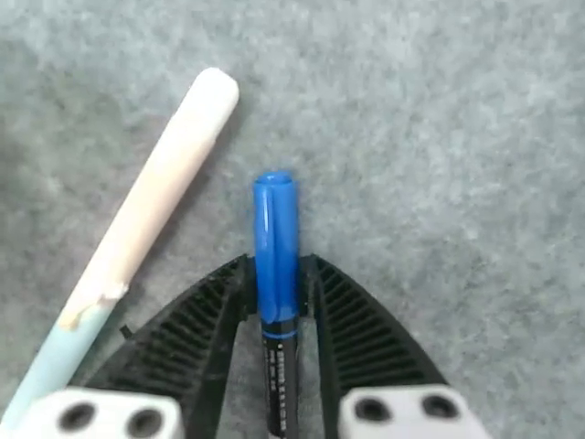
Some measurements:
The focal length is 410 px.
In this picture, how far from the camera is point x=361, y=22? Roughly is fine. Tell me briefly. -> Roughly 9 centimeters.
Estimate how far from the lens the pale pen near x=154, y=201 is. Roughly is fine. Tell me briefly. -> It's about 11 centimeters away.
Tell me how far it is between the pale pen near x=154, y=201 and the blue marker near x=273, y=238. Roughly is fine. Tell me briefly. -> Looks like 3 centimeters.
